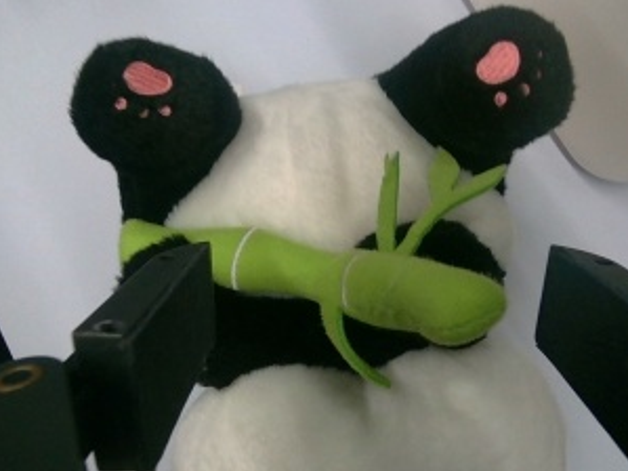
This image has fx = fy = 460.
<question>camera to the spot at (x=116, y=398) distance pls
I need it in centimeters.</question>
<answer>6.4 cm, roughly.</answer>
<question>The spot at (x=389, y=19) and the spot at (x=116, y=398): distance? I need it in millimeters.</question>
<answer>The distance is about 275 mm.</answer>
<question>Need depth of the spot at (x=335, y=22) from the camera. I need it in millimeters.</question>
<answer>About 279 mm from the camera.</answer>
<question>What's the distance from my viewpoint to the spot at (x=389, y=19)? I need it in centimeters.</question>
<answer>Maybe 27.8 cm.</answer>
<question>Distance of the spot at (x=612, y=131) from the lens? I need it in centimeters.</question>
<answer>Estimated at 21.2 cm.</answer>
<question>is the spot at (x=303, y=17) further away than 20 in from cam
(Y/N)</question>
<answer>N.</answer>
